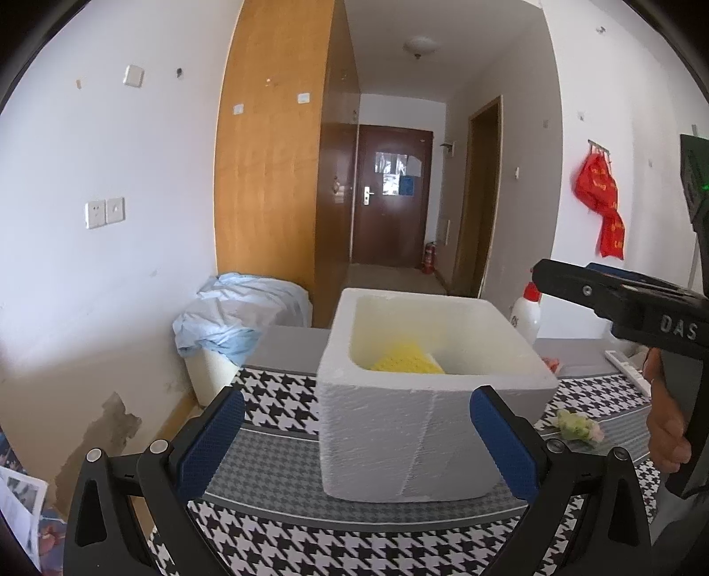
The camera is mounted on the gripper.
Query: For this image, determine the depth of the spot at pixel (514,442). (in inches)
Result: Around 2.7 in
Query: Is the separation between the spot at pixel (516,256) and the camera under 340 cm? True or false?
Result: True
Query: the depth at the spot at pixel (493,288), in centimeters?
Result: Around 191.3 cm
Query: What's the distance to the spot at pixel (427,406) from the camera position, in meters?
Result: Around 0.162 m
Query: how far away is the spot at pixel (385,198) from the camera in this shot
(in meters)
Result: Around 3.580 m
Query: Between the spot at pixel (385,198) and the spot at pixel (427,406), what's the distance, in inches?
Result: Around 149.2 in
